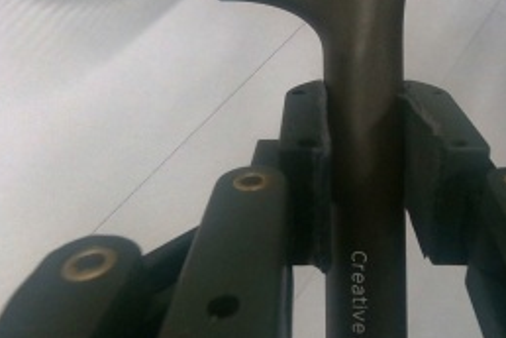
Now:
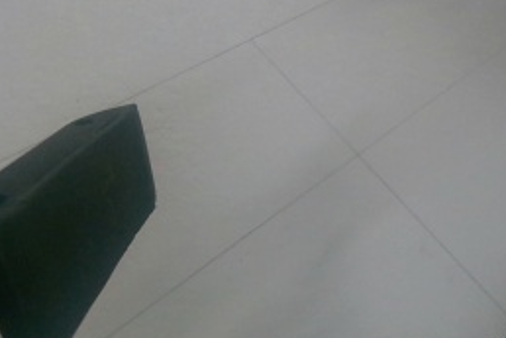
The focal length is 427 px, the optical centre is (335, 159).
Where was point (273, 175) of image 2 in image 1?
out of view
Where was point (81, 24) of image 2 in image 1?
out of view
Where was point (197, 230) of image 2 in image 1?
out of view
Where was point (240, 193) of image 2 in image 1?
out of view
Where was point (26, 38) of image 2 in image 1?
out of view
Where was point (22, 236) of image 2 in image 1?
on the gripper
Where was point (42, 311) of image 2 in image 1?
on the gripper
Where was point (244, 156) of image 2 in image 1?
out of view
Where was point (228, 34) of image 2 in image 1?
out of view
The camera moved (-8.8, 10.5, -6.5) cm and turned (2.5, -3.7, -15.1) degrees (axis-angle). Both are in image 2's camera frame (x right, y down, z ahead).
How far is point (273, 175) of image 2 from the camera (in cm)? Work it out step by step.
In image 1: out of view, so can't triangulate
Depth ~ 20.7 cm
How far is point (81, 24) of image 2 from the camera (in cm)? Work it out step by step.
In image 1: out of view, so can't triangulate
Depth ~ 23.0 cm
